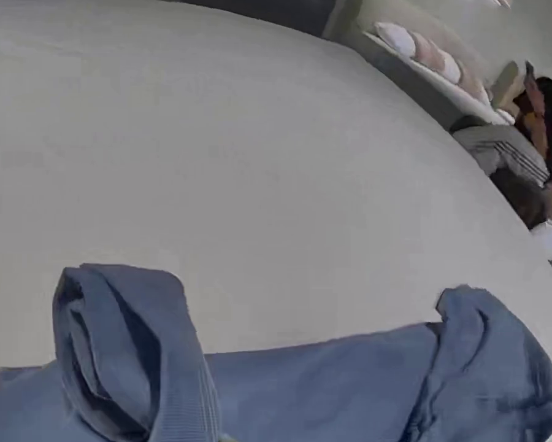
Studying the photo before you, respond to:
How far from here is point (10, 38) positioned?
0.48 meters

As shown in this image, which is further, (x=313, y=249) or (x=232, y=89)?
(x=232, y=89)

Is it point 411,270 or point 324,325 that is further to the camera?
point 411,270

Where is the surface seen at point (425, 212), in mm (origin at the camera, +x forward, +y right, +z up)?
(486, 218, 20)

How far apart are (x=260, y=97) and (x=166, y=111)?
18.7cm

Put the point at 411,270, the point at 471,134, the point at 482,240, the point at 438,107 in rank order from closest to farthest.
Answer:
the point at 411,270 < the point at 482,240 < the point at 471,134 < the point at 438,107

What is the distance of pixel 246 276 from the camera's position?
0.26 meters

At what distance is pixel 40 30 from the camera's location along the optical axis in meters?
0.54

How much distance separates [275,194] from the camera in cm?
35.7

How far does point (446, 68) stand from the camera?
8.955 feet

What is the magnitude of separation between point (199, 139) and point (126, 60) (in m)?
0.26

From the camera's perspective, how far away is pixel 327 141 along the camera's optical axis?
510 millimetres

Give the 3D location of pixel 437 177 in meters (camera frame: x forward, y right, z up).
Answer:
(0.620, 0.301, 0.089)

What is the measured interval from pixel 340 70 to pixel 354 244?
73.9cm

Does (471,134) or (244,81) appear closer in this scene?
(244,81)

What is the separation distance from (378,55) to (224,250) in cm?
269.7

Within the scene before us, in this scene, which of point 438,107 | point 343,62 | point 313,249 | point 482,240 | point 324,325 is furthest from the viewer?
point 438,107

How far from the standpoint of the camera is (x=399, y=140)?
0.67m

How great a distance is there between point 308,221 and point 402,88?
2.31m

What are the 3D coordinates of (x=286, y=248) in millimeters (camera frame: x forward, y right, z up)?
(304, 9, -24)

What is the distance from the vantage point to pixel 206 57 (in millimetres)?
617

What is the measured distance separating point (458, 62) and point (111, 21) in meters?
3.25

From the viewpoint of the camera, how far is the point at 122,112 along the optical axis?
14.76 inches
